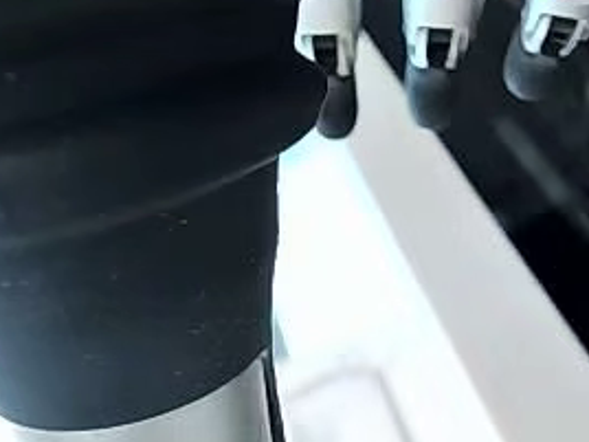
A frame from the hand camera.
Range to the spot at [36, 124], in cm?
5.3 centimeters
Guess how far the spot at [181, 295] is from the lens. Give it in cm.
6.1 centimeters
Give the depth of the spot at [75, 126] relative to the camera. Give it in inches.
2.1 inches
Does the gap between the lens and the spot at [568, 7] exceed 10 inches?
no
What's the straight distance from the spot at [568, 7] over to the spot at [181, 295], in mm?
122 millimeters
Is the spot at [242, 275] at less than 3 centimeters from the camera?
no
